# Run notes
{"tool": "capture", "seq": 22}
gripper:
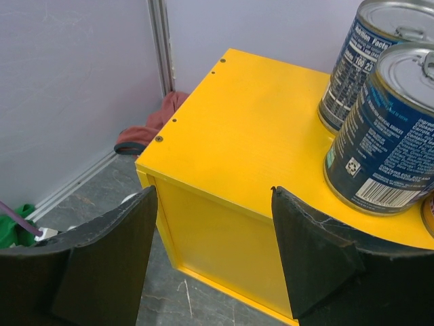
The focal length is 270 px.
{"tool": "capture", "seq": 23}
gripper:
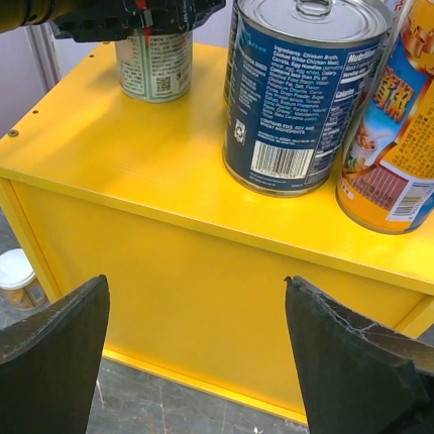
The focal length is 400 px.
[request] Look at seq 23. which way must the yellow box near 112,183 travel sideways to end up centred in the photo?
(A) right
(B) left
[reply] (A)
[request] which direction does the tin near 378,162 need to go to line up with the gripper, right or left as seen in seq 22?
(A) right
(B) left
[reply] (B)
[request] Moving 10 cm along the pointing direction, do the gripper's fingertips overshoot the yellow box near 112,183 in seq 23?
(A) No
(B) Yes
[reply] (A)
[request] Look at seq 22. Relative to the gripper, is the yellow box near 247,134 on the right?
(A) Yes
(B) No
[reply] (A)
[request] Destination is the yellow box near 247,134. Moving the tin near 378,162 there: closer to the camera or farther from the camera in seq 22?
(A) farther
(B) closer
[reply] (A)
